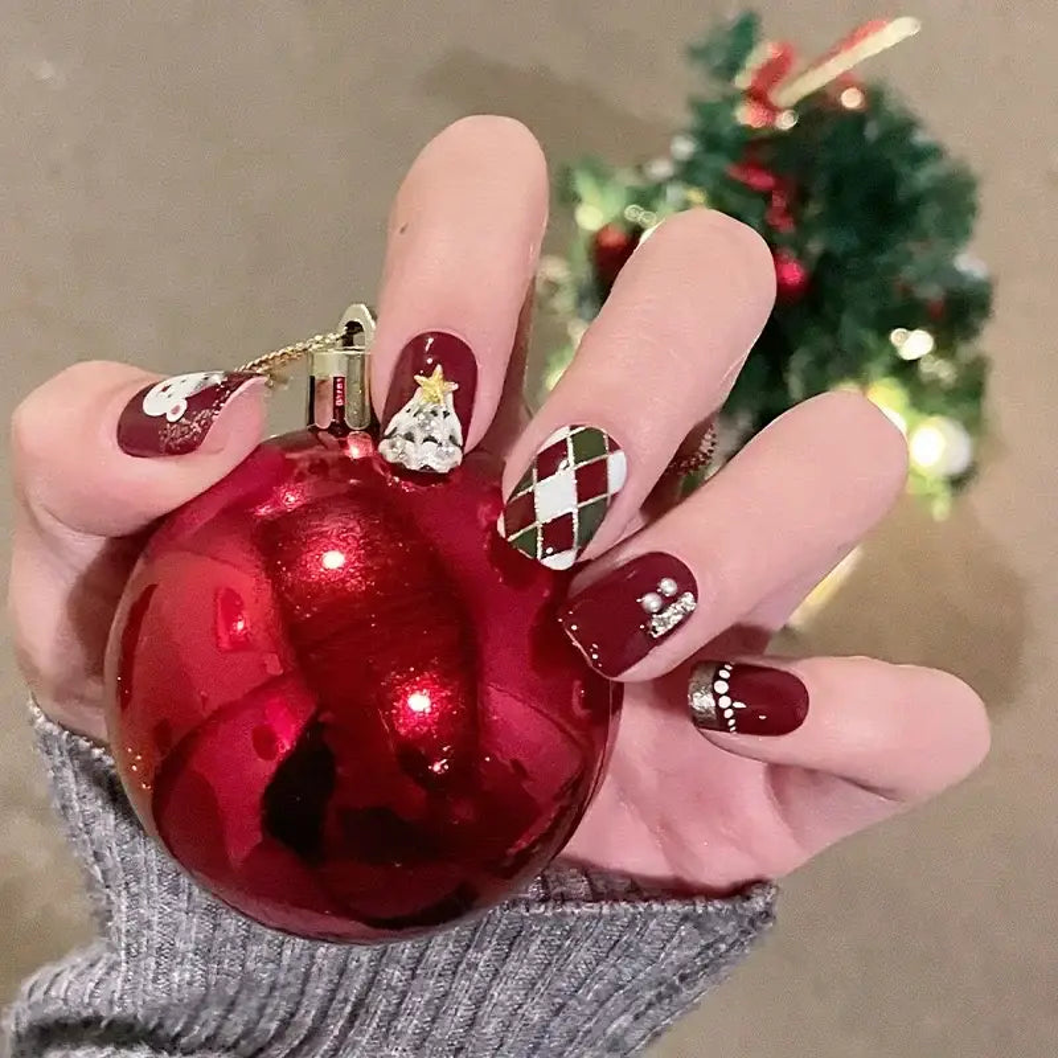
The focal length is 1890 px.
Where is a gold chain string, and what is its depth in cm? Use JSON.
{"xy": [290, 356], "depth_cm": 25.5}
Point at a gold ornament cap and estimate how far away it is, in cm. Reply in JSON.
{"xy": [343, 376], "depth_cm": 24.4}
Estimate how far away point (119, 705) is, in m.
0.225
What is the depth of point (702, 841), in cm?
29.2
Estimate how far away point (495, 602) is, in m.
0.220
